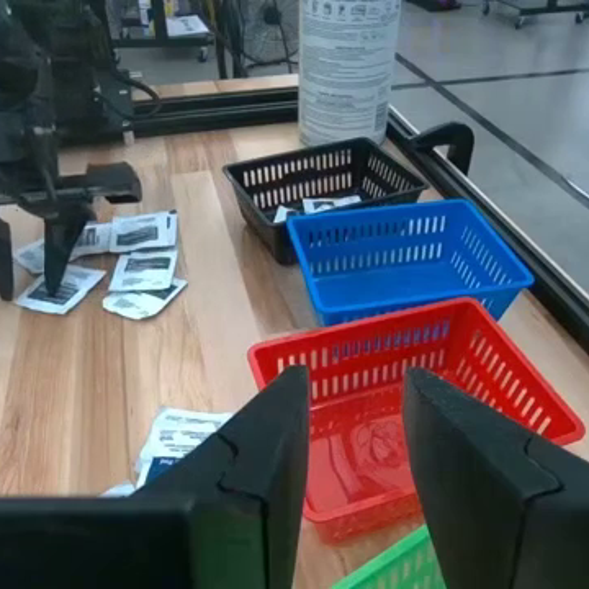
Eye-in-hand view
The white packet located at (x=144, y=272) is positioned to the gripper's left.
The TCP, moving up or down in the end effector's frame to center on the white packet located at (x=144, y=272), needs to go 3 inches down.
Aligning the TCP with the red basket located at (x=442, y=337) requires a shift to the right.
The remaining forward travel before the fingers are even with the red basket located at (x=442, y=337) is 9 inches.
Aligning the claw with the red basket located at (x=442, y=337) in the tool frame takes 3 inches right and 4 inches down.
